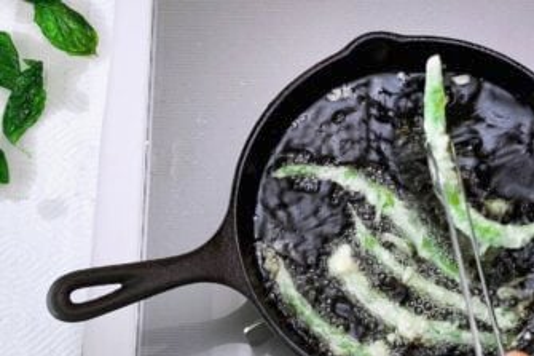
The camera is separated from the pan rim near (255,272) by 887 millimeters.
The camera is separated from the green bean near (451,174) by 892 millimeters.
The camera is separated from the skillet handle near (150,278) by 848 millimeters.
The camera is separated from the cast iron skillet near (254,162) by 899 millimeters.
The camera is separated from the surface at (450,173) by 892 millimeters.
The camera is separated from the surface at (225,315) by 930 millimeters.
